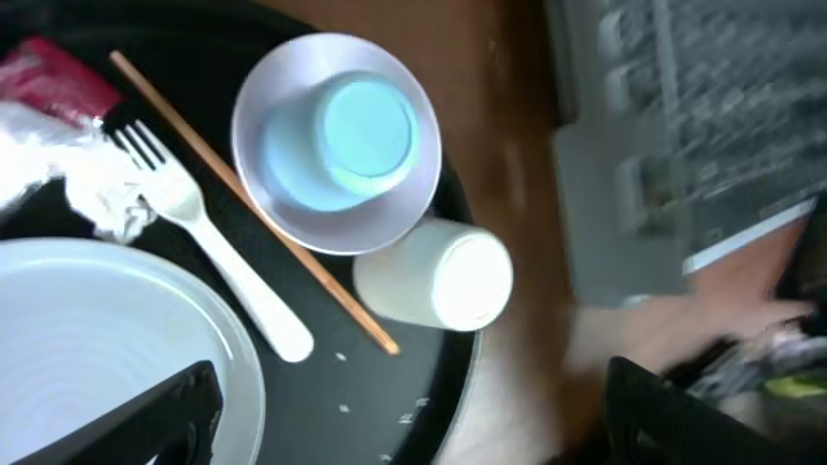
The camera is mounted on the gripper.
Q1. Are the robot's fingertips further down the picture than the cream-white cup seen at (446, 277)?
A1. yes

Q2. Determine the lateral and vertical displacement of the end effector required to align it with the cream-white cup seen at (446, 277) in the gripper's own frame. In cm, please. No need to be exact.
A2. 2 cm to the right, 5 cm down

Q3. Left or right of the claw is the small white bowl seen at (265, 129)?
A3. left

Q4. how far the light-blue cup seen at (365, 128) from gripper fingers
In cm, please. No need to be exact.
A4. roughly 13 cm

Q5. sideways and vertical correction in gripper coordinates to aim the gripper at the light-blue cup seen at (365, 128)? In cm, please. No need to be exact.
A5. 2 cm to the left, 3 cm up

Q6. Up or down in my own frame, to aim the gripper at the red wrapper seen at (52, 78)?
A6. up

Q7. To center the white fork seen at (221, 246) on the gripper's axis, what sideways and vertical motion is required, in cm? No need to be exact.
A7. 11 cm to the left, 4 cm down

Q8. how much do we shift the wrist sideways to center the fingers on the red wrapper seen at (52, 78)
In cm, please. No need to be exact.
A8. 17 cm to the left

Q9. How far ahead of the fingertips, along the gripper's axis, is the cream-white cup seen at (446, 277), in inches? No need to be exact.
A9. roughly 5 in

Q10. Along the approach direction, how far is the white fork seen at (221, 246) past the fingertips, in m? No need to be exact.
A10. roughly 0.14 m

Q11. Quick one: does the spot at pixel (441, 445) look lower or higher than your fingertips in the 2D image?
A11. lower

